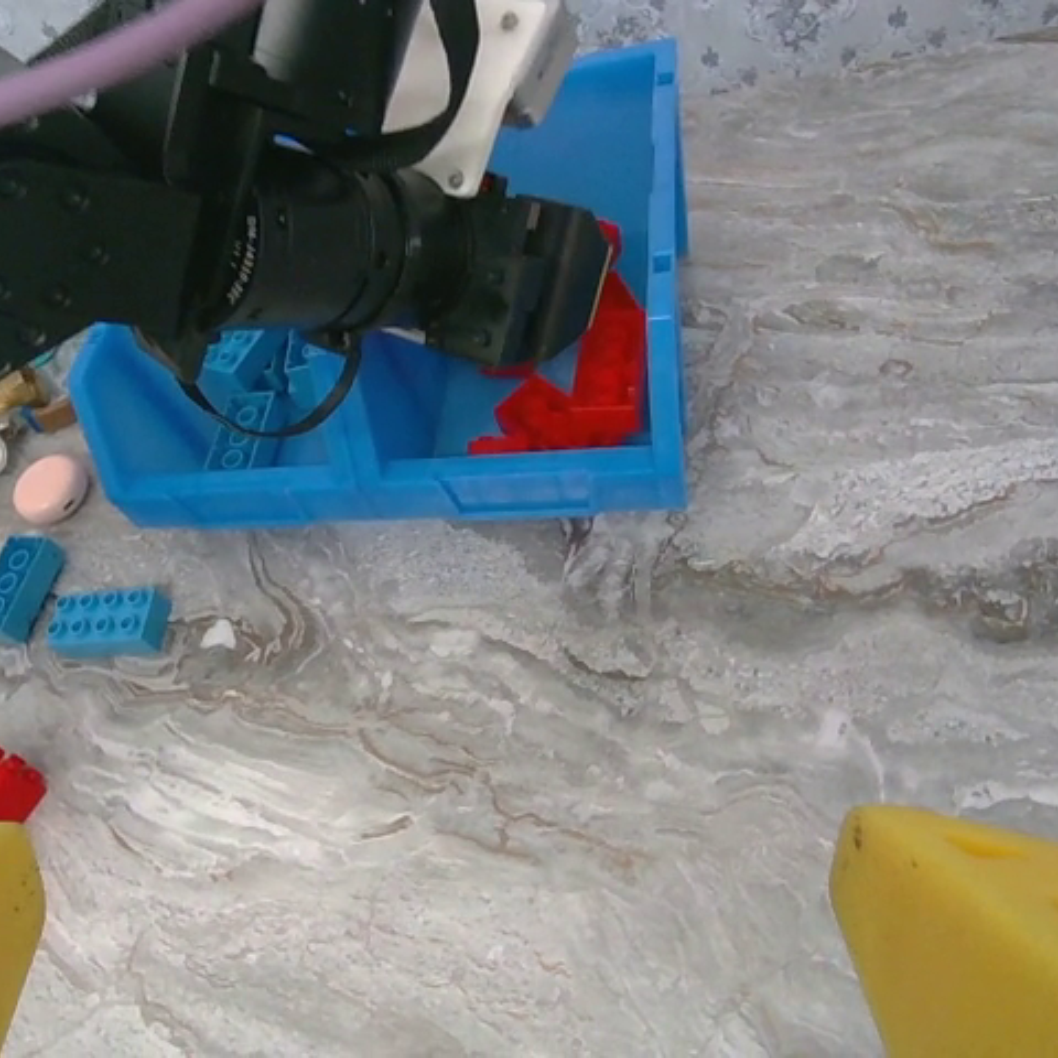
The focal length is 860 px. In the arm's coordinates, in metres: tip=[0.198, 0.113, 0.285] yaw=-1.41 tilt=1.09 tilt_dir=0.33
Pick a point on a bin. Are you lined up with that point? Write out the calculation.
Bin: pixel (446, 490)
Going straight down, the gripper lands at: (675, 1051)
Error right in the picture: about -0.062 m
Error up in the picture: about 0.230 m
Picture right, in the arm's axes = (cos(yaw), sin(yaw)) = (cos(-1.41), sin(-1.41)) = (0.160, -0.987)
Picture up, in the arm's axes = (-sin(yaw), cos(yaw)) = (0.987, 0.160)
Move = error right * picture right + error up * picture up = -0.062 * (0.160, -0.987) + 0.230 * (0.987, 0.160) = (0.217, 0.098) m
Target = tip + move = (0.198, 0.113) + (0.217, 0.098) = (0.415, 0.211) m
Length of the move = sqrt(0.217^2 + 0.098^2) = 0.238 m
Lined up (within 0.02 m)? 0.238 >= 0.02, so no
